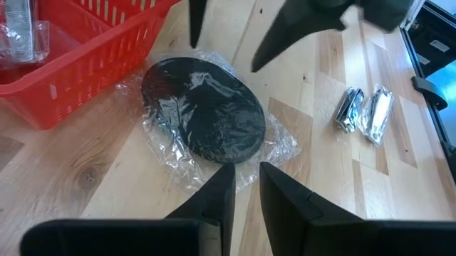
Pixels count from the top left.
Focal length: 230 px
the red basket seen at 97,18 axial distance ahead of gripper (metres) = 0.096
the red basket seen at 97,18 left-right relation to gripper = left
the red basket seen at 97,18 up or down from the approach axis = up
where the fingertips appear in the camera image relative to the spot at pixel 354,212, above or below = above
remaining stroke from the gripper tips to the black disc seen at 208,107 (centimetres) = 6.8
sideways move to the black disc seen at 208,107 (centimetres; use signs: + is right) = -2.6
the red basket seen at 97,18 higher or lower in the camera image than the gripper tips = higher
